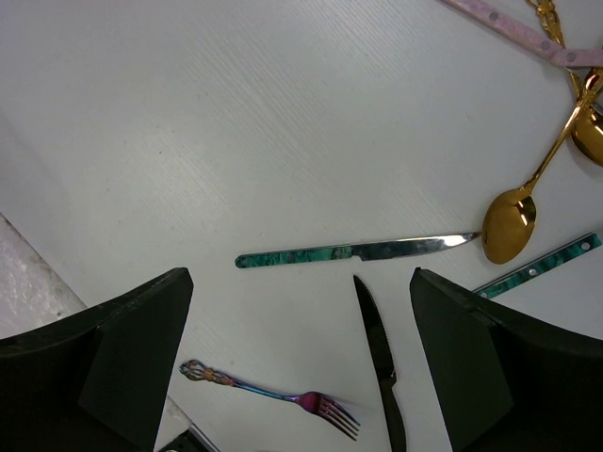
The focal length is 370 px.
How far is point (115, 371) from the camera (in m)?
0.09
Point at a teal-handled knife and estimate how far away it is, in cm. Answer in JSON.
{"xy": [421, 245], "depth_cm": 34.1}
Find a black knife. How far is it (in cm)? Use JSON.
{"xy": [373, 324], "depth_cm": 36.3}
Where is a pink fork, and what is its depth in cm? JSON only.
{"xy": [315, 402], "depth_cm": 39.0}
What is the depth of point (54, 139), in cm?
38.3
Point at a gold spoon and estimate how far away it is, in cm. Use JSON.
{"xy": [510, 221], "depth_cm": 30.7}
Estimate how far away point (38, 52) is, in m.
0.37
